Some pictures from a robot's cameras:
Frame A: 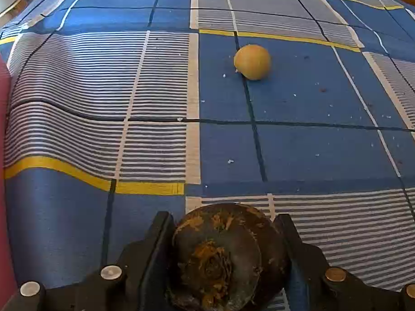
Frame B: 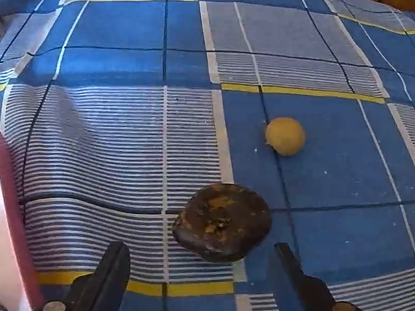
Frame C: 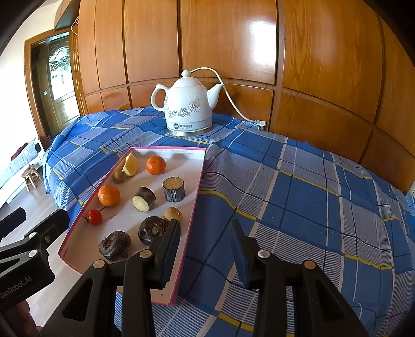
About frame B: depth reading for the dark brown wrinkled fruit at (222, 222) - 5.9 in
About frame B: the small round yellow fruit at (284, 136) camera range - 7.9 in
